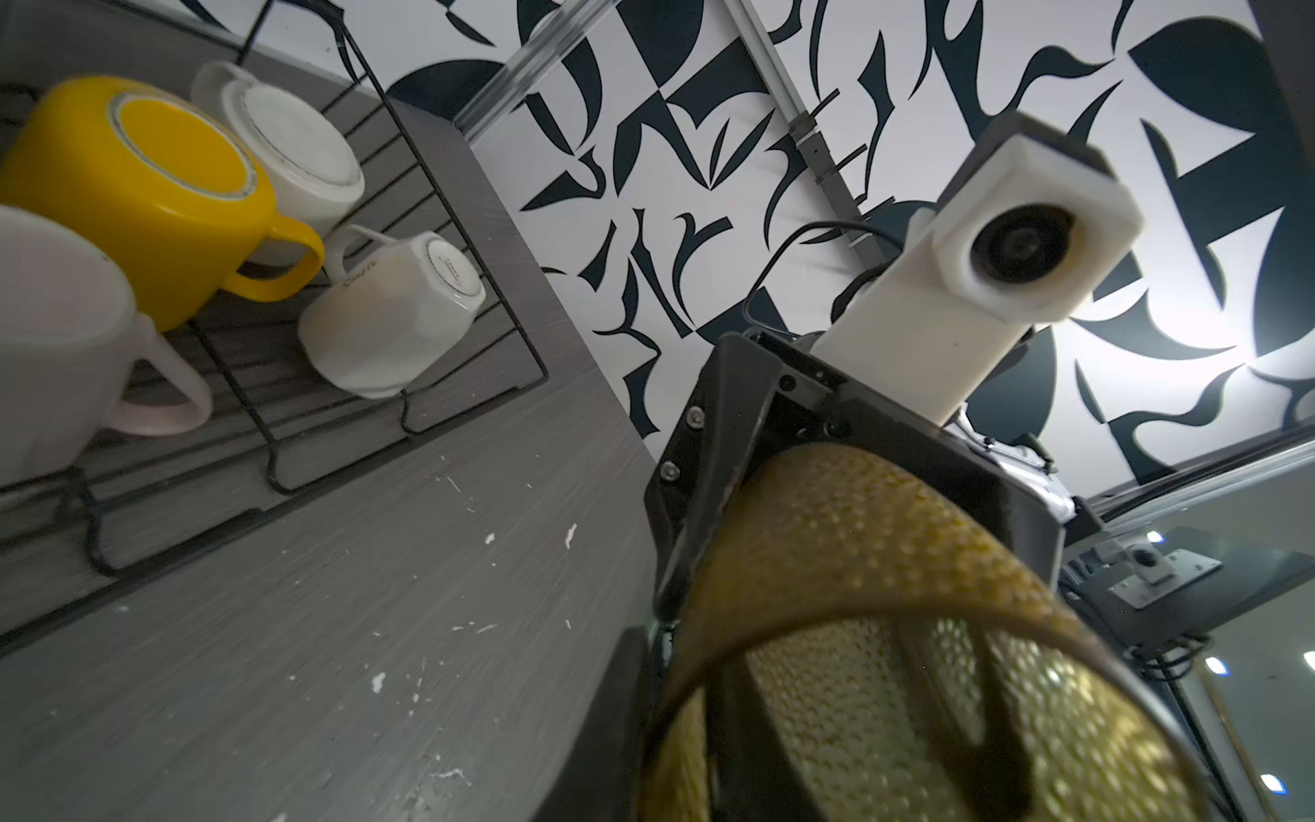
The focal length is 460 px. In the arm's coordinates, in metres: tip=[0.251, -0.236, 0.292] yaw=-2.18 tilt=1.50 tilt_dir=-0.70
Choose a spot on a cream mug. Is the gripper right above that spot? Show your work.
Cream mug: at (394, 312)
Spot straight below the gripper: (670, 658)
Error right in the image ≈ -0.084 m
Error up in the image ≈ 0.239 m
Image right, in the arm's axes = (cos(yaw), sin(yaw)) = (cos(-2.18), sin(-2.18)) = (-0.572, -0.820)
Image up, in the arm's axes = (-sin(yaw), cos(yaw)) = (0.820, -0.572)
Move = error right · image right + error up · image up = -0.084 · (-0.572, -0.820) + 0.239 · (0.820, -0.572) = (0.244, -0.068) m
Goal = tip + move = (0.251, -0.236) + (0.244, -0.068) = (0.495, -0.304) m
Distance to move = √(0.244² + (-0.068)²) = 0.253 m
Lined up (within 0.02 m)? 0.253 ≥ 0.02, so no
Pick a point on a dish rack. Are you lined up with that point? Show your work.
Dish rack: at (290, 412)
Spot straight below the gripper: (670, 658)
Error right in the image ≈ -0.084 m
Error up in the image ≈ 0.215 m
Image right, in the arm's axes = (cos(yaw), sin(yaw)) = (cos(-2.18), sin(-2.18)) = (-0.572, -0.820)
Image up, in the arm's axes = (-sin(yaw), cos(yaw)) = (0.820, -0.572)
Move = error right · image right + error up · image up = -0.084 · (-0.572, -0.820) + 0.215 · (0.820, -0.572) = (0.224, -0.054) m
Goal = tip + move = (0.251, -0.236) + (0.224, -0.054) = (0.475, -0.290) m
Distance to move = √(0.224² + (-0.054)²) = 0.230 m
Lined up (within 0.02 m)? 0.230 ≥ 0.02, so no
